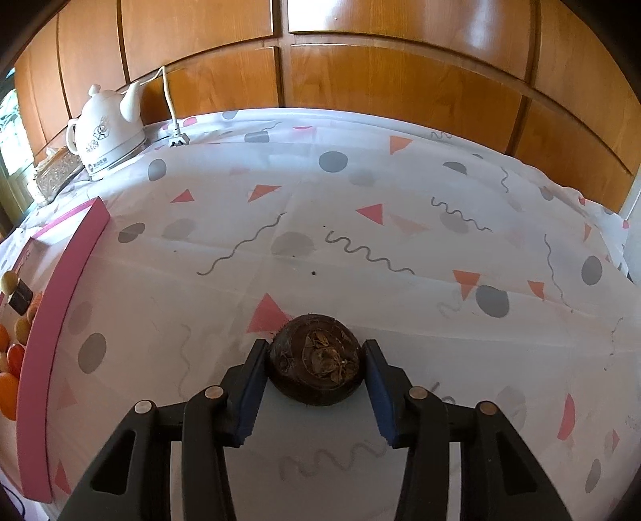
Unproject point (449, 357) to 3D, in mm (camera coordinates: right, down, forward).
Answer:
(76, 44, 119)

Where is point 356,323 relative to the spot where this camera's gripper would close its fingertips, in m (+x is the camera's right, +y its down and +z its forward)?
(0.022, -0.012, 0.005)

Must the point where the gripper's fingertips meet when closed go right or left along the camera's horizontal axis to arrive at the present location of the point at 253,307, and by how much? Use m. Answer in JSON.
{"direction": "left", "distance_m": 0.037}

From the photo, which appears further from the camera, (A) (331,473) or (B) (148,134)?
(B) (148,134)

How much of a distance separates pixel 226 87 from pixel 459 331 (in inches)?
18.52

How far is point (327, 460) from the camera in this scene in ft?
0.291

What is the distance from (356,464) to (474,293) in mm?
132

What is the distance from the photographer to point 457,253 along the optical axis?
0.170 m

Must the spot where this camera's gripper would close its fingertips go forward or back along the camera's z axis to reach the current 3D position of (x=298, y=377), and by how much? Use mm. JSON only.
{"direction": "back", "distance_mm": 33}

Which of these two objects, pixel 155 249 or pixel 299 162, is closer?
pixel 155 249

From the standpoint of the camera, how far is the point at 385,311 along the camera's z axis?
0.139 meters

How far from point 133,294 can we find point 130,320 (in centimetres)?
2.2

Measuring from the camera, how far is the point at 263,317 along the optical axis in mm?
136

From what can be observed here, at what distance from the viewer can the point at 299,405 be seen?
0.106 metres

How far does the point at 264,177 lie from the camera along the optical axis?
0.757 feet

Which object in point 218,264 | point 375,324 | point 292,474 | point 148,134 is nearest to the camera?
point 292,474

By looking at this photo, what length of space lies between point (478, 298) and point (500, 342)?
3.5cm

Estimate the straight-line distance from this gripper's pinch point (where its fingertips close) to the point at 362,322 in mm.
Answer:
29

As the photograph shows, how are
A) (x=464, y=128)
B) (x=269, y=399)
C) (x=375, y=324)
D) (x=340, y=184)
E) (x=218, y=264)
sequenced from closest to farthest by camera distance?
(x=269, y=399), (x=375, y=324), (x=218, y=264), (x=340, y=184), (x=464, y=128)

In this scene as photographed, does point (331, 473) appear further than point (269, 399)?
No

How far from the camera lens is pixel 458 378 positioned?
111 mm

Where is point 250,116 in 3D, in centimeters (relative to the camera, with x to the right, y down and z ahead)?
(-10.4, -26.3, 32.4)

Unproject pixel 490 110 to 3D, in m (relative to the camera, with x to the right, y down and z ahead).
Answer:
(0.266, -0.257, 0.232)

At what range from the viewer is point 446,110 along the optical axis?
0.265m

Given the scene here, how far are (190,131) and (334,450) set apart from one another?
18.96 inches

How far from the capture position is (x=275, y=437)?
95 mm

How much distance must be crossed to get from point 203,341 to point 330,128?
241mm
